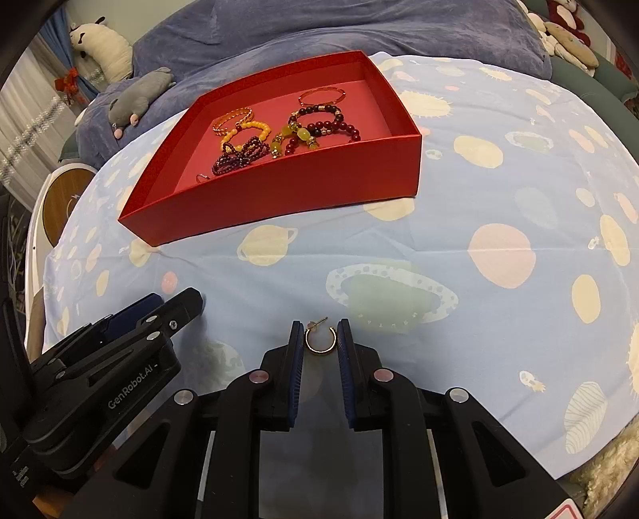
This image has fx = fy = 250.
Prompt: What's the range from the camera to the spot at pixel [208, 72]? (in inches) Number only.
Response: 30

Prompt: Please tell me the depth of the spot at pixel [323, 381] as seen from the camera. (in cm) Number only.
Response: 12

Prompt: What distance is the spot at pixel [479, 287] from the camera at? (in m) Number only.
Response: 0.12

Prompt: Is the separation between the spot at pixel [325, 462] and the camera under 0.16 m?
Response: yes

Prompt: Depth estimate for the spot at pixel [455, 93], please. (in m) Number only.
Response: 0.21

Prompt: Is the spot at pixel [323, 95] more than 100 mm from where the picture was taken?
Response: yes

